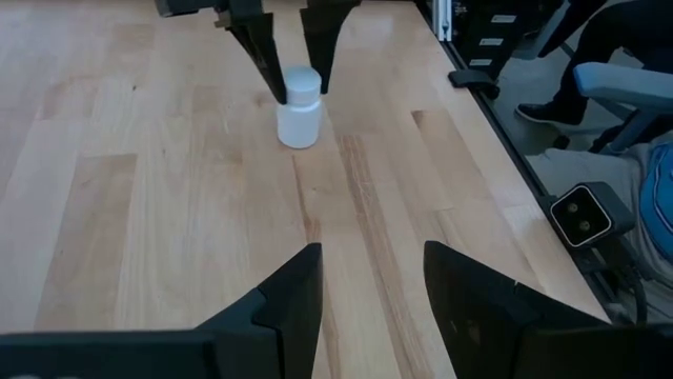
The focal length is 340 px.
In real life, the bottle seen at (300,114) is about 0.08 m long.
